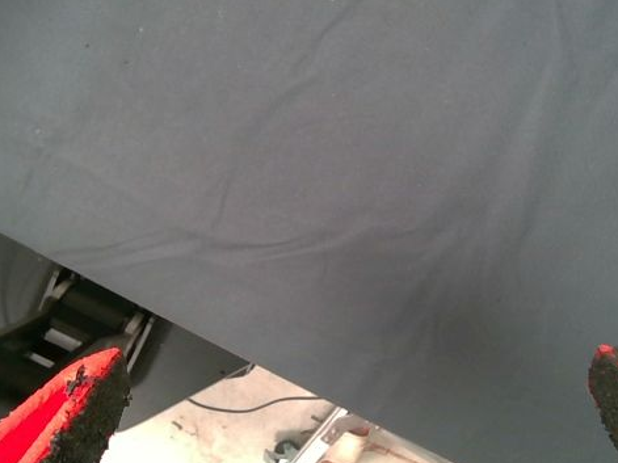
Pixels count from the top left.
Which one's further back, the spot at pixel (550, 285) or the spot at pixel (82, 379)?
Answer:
The spot at pixel (550, 285)
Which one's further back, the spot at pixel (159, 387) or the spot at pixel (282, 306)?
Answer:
The spot at pixel (159, 387)
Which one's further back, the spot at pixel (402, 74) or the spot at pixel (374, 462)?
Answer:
The spot at pixel (374, 462)
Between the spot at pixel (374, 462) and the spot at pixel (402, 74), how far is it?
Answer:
121.3 centimeters
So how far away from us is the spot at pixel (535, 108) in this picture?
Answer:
30.2 centimeters
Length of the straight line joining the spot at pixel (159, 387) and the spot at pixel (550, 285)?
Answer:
82.9 centimeters
